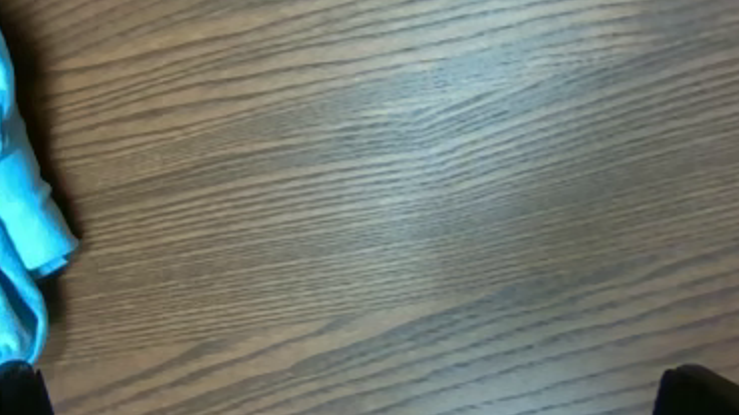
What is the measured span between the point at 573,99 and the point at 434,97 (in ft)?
0.207

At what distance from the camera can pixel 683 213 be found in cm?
29.3

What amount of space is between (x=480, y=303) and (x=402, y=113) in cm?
9.8

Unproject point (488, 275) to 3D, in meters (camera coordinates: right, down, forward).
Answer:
(0.056, 0.032, 0.312)

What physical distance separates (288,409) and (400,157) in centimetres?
14.1

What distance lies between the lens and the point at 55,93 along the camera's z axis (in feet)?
1.139

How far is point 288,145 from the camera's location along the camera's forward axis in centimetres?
32.5

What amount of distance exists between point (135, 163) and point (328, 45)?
0.397ft

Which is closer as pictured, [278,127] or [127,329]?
[278,127]

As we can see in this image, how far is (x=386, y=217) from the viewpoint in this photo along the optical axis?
319mm

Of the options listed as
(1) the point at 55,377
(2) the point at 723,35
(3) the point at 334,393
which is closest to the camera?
(2) the point at 723,35

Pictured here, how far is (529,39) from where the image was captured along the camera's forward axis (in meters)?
0.298

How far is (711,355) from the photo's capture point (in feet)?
0.973

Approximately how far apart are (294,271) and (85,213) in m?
0.122

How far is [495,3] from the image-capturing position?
299mm

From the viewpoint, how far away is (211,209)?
33.6cm

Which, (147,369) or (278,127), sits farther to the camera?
(147,369)

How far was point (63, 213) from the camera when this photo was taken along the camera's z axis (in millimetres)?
353

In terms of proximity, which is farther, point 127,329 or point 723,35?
point 127,329

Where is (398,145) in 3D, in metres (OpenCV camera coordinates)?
(0.014, -0.030, 0.314)

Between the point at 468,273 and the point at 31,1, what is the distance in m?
0.277

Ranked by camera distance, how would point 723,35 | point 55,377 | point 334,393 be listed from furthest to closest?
point 55,377 > point 334,393 > point 723,35

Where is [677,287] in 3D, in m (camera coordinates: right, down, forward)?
(0.137, 0.035, 0.296)
